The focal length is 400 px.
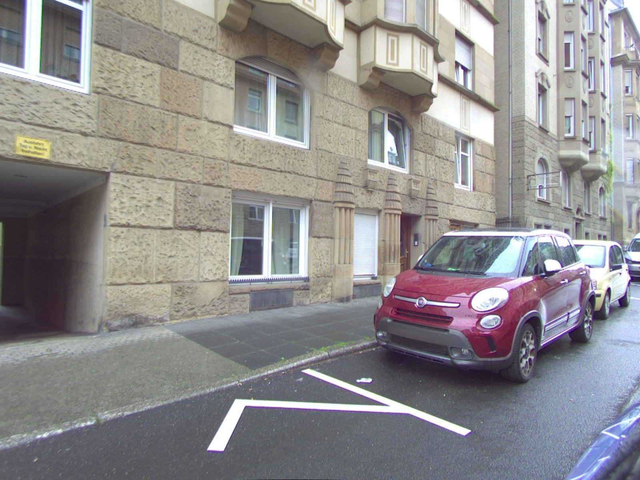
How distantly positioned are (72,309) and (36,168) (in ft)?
9.01

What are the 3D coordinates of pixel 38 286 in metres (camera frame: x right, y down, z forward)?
(-7.46, 1.17, 10.08)

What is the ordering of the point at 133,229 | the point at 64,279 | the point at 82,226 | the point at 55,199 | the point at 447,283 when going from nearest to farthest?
the point at 447,283 < the point at 133,229 < the point at 82,226 < the point at 64,279 < the point at 55,199

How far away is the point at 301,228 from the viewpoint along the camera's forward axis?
8572 millimetres

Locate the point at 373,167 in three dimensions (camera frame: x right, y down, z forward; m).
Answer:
(1.28, -1.69, 9.70)

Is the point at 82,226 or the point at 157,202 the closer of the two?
the point at 157,202

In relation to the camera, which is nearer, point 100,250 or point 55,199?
point 100,250

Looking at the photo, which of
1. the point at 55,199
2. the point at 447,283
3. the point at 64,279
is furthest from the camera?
the point at 55,199

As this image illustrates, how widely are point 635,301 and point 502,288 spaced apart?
812cm

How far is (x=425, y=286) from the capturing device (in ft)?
15.2

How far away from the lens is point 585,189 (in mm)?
23024

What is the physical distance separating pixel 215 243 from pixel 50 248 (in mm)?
4948

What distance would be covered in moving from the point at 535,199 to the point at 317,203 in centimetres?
1288

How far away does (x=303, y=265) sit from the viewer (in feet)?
28.1

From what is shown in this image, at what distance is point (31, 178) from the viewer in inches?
256

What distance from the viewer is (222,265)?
22.9ft

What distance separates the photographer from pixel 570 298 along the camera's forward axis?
5.47 meters

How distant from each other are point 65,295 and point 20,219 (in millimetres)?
6753

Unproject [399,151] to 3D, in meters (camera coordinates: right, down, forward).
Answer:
(2.32, -2.51, 11.83)

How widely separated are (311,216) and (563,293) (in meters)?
4.80

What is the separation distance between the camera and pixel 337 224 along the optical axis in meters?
8.94

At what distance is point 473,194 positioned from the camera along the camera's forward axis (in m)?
13.6

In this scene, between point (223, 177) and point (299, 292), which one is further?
point (299, 292)
